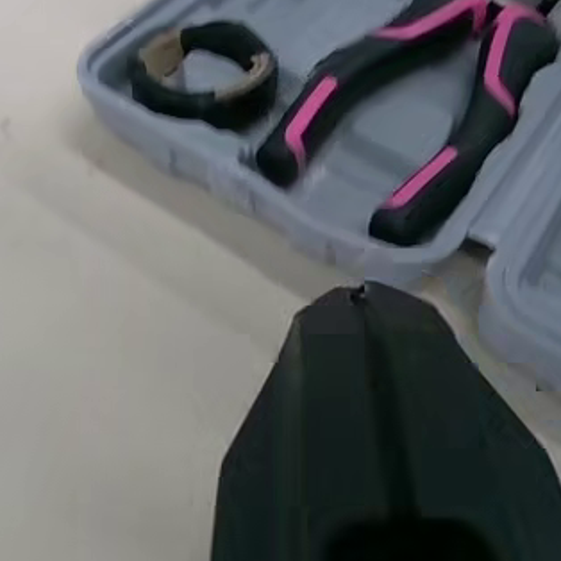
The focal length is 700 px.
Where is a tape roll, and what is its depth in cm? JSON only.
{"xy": [204, 99], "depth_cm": 19.2}
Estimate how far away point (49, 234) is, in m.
0.187
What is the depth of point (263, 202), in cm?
17.9
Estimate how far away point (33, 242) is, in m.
0.185
